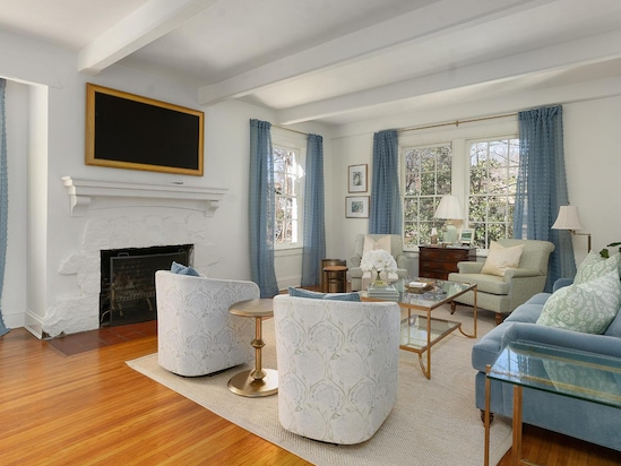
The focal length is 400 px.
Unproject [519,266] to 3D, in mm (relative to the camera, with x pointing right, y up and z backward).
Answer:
(2432, -388, -4576)

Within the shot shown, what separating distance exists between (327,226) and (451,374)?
4.42 meters

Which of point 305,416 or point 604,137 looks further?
point 604,137

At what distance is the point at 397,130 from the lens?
6189 millimetres

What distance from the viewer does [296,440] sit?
2089 millimetres

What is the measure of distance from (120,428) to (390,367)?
5.01 feet

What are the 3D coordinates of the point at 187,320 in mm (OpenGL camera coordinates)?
(-851, -607, -2799)

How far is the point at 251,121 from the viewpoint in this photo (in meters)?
5.60

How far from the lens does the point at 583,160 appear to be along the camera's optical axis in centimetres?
465

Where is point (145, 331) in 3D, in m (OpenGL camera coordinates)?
(-1.66, -1.00, -4.08)

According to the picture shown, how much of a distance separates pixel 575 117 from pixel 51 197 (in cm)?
574

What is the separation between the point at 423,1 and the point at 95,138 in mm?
3275

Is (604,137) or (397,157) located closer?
(604,137)

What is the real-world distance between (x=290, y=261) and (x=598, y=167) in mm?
4282

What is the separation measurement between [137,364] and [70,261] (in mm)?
1465

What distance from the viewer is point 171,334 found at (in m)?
2.89

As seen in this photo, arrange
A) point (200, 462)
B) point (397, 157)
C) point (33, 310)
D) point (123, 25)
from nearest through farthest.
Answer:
point (200, 462)
point (123, 25)
point (33, 310)
point (397, 157)

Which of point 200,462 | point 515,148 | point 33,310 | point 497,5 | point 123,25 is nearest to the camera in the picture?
point 200,462

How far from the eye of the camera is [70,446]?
6.80ft

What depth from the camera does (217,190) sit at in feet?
16.5

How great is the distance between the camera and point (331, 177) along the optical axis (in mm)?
7065

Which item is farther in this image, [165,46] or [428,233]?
[428,233]

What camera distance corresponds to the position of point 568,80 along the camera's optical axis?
4.48 metres
